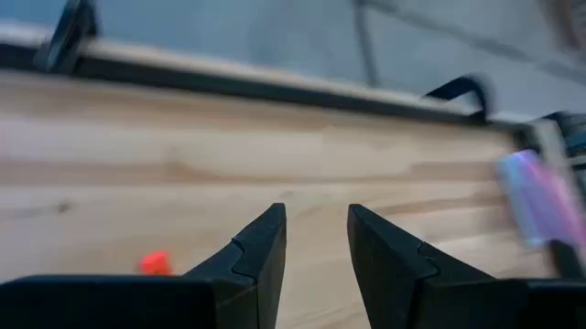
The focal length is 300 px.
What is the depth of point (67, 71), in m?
0.244
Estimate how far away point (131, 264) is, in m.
0.248
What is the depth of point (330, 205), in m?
0.359
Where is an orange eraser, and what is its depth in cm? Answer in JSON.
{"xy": [156, 266], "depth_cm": 25.3}
